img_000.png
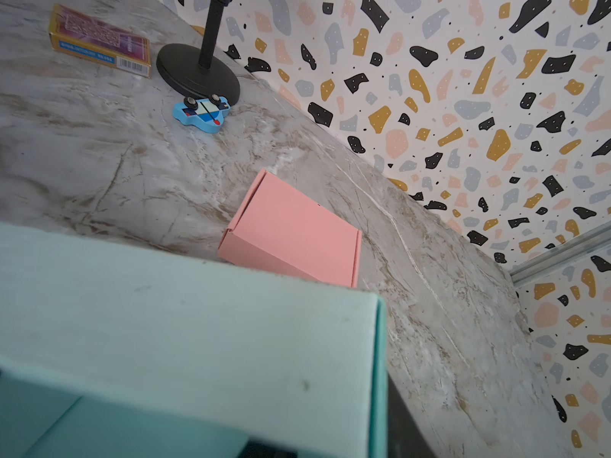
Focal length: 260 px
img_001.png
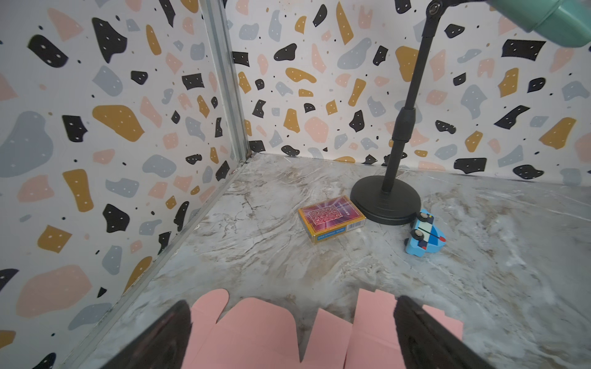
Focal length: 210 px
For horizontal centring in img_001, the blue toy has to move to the left.
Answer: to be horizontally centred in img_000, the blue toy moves right.
